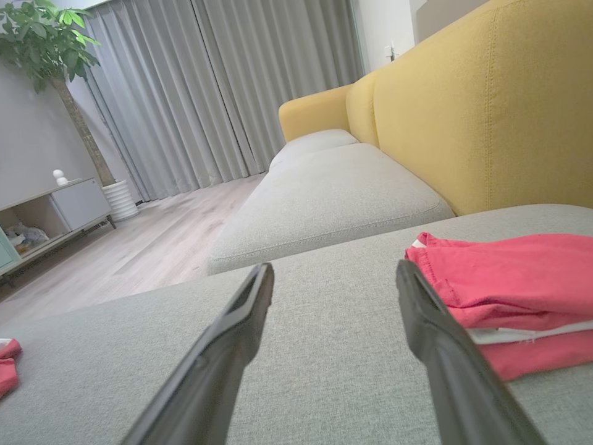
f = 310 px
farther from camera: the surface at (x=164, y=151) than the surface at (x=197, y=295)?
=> Yes
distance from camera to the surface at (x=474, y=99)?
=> Roughly 51 cm
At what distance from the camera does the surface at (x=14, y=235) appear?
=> Roughly 226 cm
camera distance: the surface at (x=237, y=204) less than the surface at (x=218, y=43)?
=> Yes
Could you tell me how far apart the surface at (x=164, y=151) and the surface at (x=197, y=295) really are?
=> Roughly 373 cm
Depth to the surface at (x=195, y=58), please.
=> Roughly 343 cm
